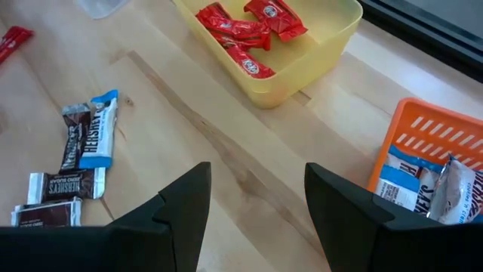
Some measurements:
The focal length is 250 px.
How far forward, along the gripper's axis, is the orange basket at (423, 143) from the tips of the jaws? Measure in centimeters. Ignoring sideways offset, the orange basket at (423, 143) is ahead of the fingertips along the gripper's axis by 9.6 cm.
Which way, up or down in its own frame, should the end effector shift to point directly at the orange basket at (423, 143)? For pointing at the orange basket at (423, 143), the required vertical shift in the gripper's own frame is down.
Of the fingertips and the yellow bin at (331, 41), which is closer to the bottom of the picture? The fingertips are closer to the bottom edge than the yellow bin at (331, 41).
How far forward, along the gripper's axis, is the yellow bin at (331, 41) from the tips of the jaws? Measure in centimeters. Ignoring sideways offset, the yellow bin at (331, 41) is ahead of the fingertips along the gripper's axis by 13.3 cm.
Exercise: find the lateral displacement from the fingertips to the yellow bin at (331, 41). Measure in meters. In the left-right direction, the yellow bin at (331, 41) is displaced from the claw by 0.069 m right.
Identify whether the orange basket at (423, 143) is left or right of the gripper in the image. Relative to the end effector, the orange basket at (423, 143) falls on the right.
